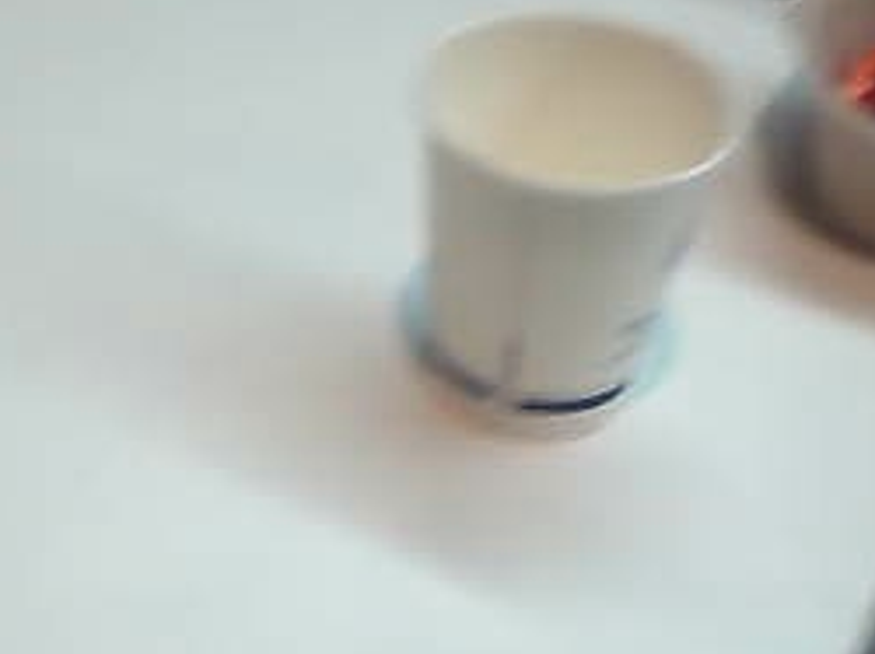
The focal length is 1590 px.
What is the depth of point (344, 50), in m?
0.51
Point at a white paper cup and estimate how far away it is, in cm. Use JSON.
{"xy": [575, 131], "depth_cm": 39.5}
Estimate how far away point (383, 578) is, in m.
0.36
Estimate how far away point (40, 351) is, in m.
0.41
